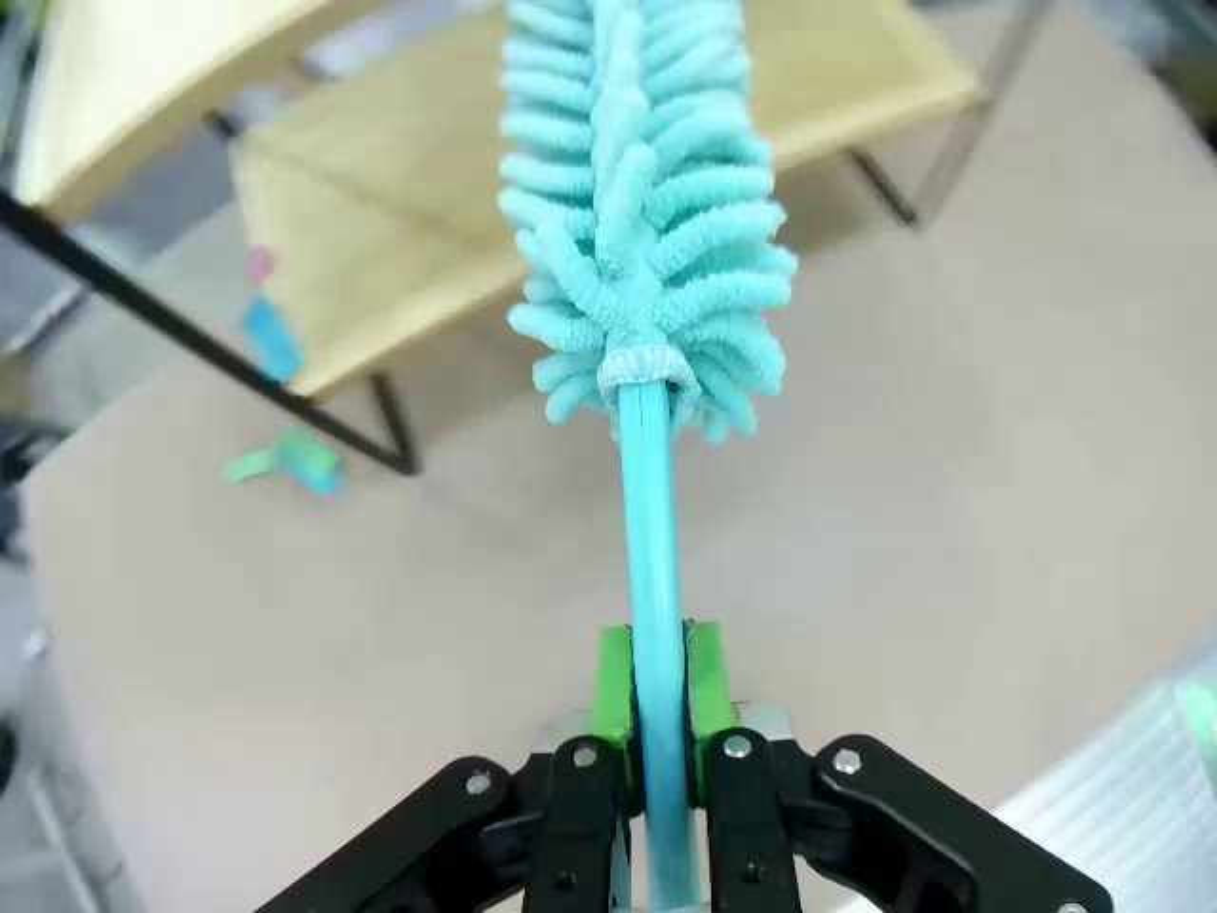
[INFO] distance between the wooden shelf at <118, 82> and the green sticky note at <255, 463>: 38 centimeters.
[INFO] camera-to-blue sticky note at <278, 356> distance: 31 centimeters.
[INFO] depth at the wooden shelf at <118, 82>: 14 centimeters.
